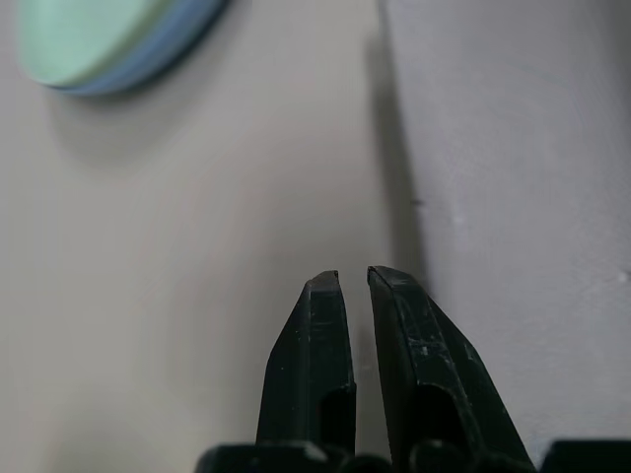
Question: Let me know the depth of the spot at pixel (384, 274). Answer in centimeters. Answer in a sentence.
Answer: The spot at pixel (384, 274) lies at roughly 9.2 cm from the camera.

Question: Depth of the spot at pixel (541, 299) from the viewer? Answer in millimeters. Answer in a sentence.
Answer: The spot at pixel (541, 299) lies at roughly 100 mm from the camera.

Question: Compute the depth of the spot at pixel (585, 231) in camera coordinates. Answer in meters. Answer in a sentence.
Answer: From the viewpoint of this photo, the spot at pixel (585, 231) is 0.099 m away.

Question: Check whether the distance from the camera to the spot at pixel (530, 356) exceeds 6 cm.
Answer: yep

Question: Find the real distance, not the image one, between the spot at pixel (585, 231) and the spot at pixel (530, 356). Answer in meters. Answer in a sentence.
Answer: Measured in 3D, the distance from the spot at pixel (585, 231) to the spot at pixel (530, 356) is 0.035 m.

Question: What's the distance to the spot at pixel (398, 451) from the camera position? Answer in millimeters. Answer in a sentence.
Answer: The camera sees the spot at pixel (398, 451) at a depth of 69 mm.

